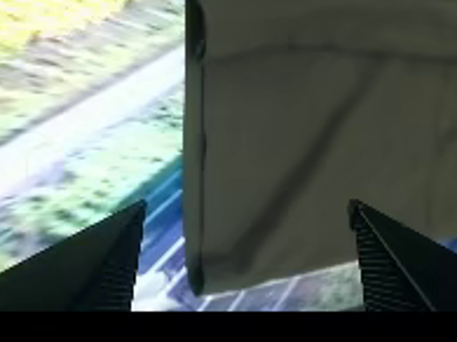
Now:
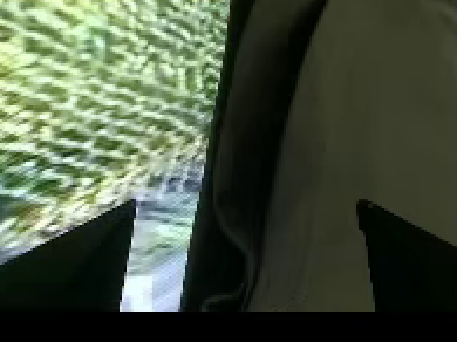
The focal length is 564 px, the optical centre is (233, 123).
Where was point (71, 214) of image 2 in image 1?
[79, 85]
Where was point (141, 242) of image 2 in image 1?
[117, 96]
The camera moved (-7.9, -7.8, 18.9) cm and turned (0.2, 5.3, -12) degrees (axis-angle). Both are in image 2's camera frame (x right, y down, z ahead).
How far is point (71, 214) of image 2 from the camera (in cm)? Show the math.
In image 1: (79, 85)
Lens distortion: small
With the camera's turn undone = (79, 85) rotated by (-0.2, -5.3, 12) degrees = (33, 48)
Disparity in y = 48 - 214 = -166 px
Pixels from centre = 48 - 123 = -75 px
Depth = (focal length * move down - pixels from centre * move ahead) / disparity = (564 * (-7.8) - (-75) * 18.9) / (-166) = (-4399.2 - (-1417.5)) / (-166) = -2981.7 / (-166) = 18.0 cm
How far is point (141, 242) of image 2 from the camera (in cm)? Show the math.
In image 1: (117, 96)
Lens distortion: small
With the camera's turn undone = (117, 96) rotated by (-0.2, -5.3, 12) degrees = (70, 68)
Disparity in y = 68 - 242 = -174 px
Pixels from centre = 68 - 123 = -55 px
Depth = (focal length * move down - pixels from centre * move ahead) / disparity = (564 * (-7.8) - (-55) * 18.9) / (-174) = (-4399.2 - (-1039.5)) / (-174) = -3359.7 / (-174) = 19.3 cm
